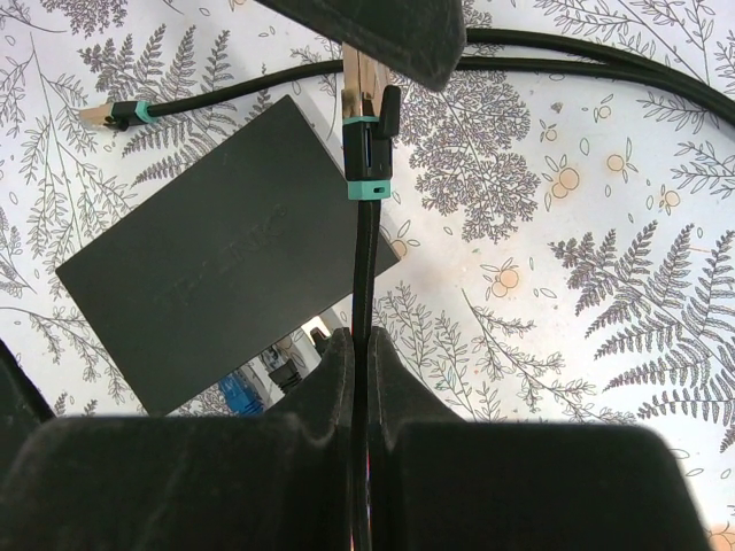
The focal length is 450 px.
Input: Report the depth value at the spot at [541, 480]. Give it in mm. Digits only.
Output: 32
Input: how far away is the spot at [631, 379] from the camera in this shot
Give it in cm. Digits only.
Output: 23.6
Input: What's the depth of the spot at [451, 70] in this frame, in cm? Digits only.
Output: 9.7
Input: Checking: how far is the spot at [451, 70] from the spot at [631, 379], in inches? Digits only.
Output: 8.2
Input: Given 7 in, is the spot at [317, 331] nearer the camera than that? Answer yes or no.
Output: No.
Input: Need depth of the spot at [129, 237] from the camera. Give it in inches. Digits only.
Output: 9.2
